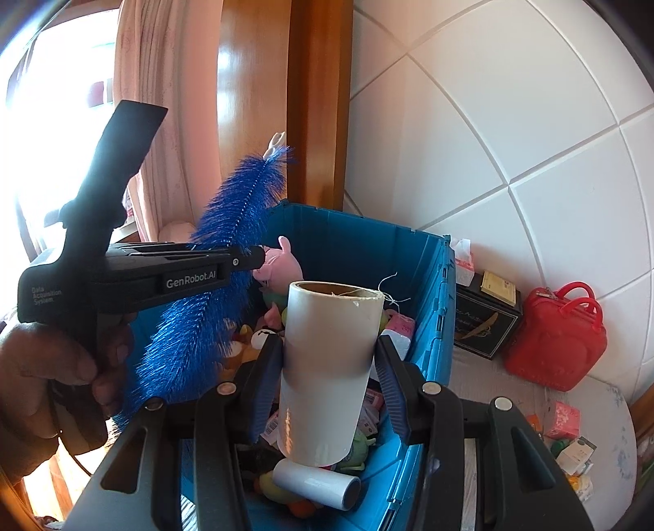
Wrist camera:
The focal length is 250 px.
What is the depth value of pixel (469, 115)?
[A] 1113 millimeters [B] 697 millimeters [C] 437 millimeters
C
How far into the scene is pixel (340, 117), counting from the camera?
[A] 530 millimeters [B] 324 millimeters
A
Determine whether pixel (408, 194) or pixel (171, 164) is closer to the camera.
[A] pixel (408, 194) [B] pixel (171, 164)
A
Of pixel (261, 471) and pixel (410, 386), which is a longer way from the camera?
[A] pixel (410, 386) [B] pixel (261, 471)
B
